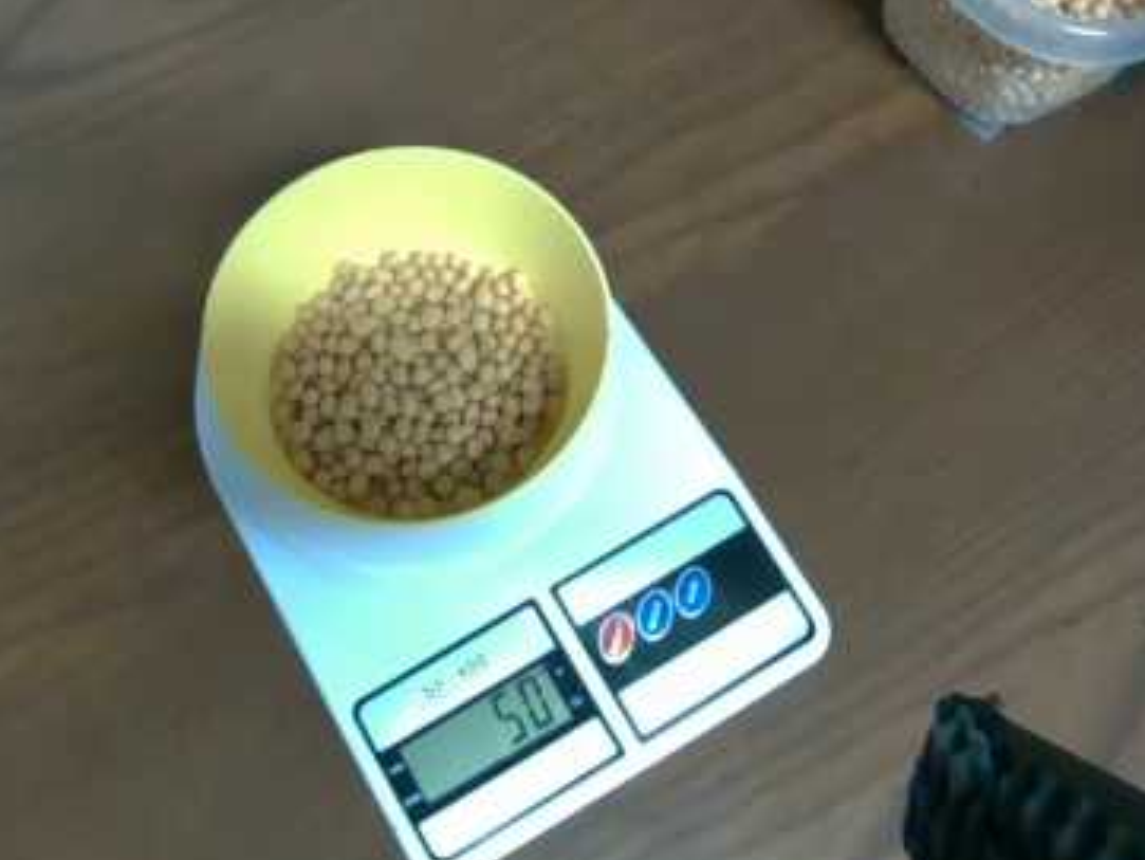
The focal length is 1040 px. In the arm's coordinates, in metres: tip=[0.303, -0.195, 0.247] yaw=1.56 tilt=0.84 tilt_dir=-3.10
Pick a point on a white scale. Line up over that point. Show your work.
White scale: pixel (531, 664)
Spot straight below the gripper: (472, 816)
Gap right in the image: about 0.020 m
Gap up in the image: about 0.045 m
Image right, in the arm's axes = (cos(yaw), sin(yaw)) = (cos(1.56), sin(1.56)) = (0.011, 1.000)
Image up, in the arm's axes = (-sin(yaw), cos(yaw)) = (-1.000, 0.011)
Move = gap right * image right + gap up * image up = 0.020 * (0.011, 1.000) + 0.045 * (-1.000, 0.011) = (-0.045, 0.020) m
New position = tip + move = (0.303, -0.195) + (-0.045, 0.020) = (0.258, -0.175) m
Distance to move = sqrt((-0.045)^2 + 0.020^2) = 0.049 m
Already lined up (within 0.02 m)? 0.049 >= 0.02, so no
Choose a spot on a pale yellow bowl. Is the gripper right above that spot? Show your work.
Pale yellow bowl: pixel (404, 201)
Spot straight below the gripper: (472, 816)
Gap right in the image: about -0.019 m
Gap up in the image: about 0.185 m
Image right, in the arm's axes = (cos(yaw), sin(yaw)) = (cos(1.56), sin(1.56)) = (0.011, 1.000)
Image up, in the arm's axes = (-sin(yaw), cos(yaw)) = (-1.000, 0.011)
Move = gap right * image right + gap up * image up = -0.019 * (0.011, 1.000) + 0.185 * (-1.000, 0.011) = (-0.185, -0.017) m
New position = tip + move = (0.303, -0.195) + (-0.185, -0.017) = (0.118, -0.212) m
Distance to move = sqrt((-0.185)^2 + (-0.017)^2) = 0.186 m
Lined up (within 0.02 m)? 0.186 >= 0.02, so no
